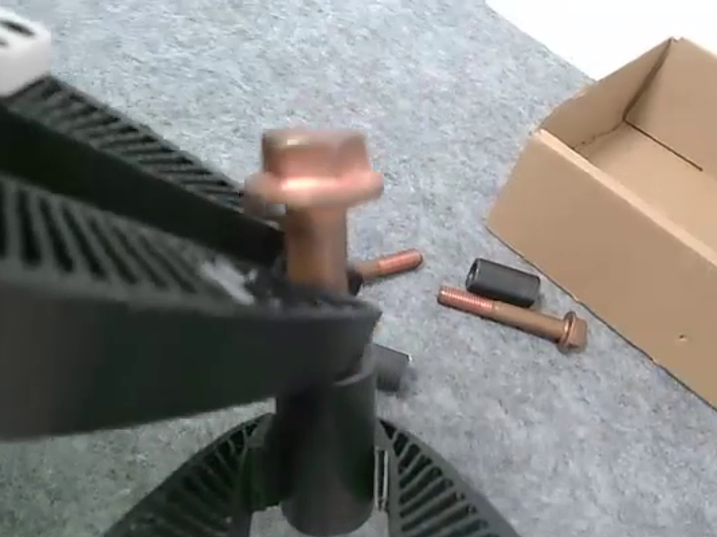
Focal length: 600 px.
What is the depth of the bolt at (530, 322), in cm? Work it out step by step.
Real size ≈ 7.1 cm
Endpoints: (444, 305), (586, 334)
Size in pixels = sqrt((586 - 444)^2 + (334 - 305)^2) = 145 px
Distance = focal length * real size / size in pixels = 600 * 7.1 / 145 = 29.4 cm
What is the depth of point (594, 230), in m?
0.30
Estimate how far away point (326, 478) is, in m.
0.12
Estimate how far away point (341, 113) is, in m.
0.38
